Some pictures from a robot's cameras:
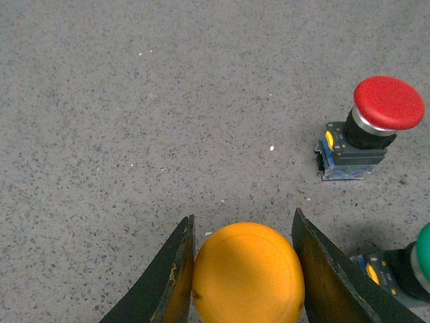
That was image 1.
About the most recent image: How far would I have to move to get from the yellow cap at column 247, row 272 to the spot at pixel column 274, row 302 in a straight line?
1.1 cm
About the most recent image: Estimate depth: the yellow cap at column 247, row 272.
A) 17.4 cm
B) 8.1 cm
B) 8.1 cm
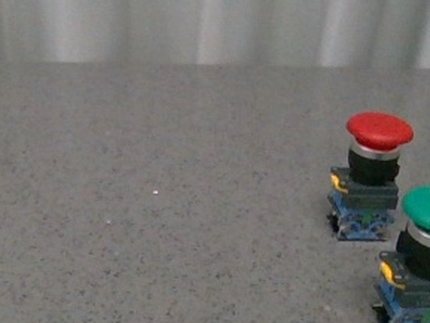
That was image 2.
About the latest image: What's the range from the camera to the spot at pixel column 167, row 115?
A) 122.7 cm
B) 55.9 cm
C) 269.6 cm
B) 55.9 cm
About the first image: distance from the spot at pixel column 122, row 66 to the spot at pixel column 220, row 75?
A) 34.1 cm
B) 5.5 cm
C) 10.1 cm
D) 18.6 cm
C) 10.1 cm
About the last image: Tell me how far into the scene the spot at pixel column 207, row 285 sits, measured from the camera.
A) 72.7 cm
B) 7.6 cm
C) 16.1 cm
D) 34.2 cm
D) 34.2 cm
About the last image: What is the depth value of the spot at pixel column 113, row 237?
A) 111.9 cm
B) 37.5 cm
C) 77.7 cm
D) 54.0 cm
B) 37.5 cm
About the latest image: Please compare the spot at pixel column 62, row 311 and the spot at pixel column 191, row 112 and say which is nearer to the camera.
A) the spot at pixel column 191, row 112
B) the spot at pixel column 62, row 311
B) the spot at pixel column 62, row 311
